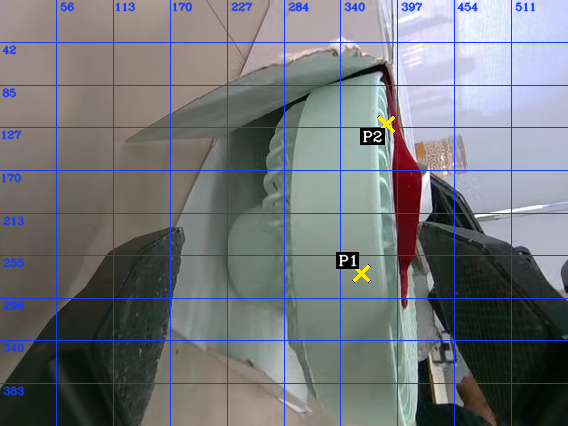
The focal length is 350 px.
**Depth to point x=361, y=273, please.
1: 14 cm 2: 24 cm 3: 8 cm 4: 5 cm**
3

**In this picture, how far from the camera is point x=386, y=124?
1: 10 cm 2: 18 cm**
1

